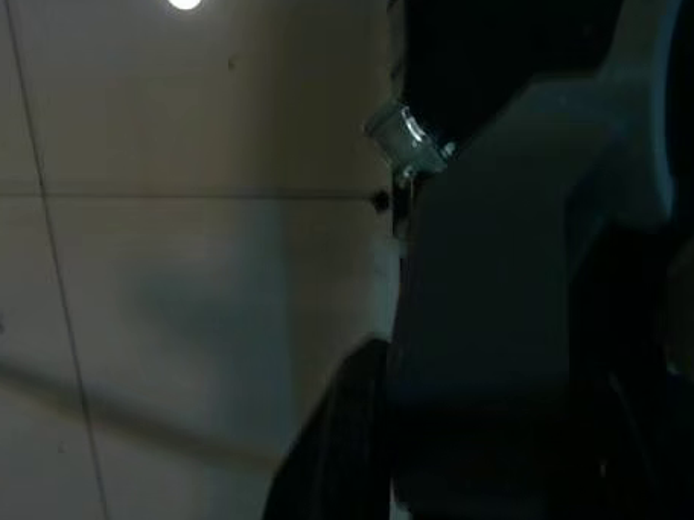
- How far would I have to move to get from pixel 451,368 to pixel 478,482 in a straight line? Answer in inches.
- 0.7 in
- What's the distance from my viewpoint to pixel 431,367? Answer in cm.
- 9.5 cm
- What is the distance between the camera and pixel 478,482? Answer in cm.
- 9.2 cm
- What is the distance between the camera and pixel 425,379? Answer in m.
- 0.094 m
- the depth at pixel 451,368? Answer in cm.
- 9.5 cm
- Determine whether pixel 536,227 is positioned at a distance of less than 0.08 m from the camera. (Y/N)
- N
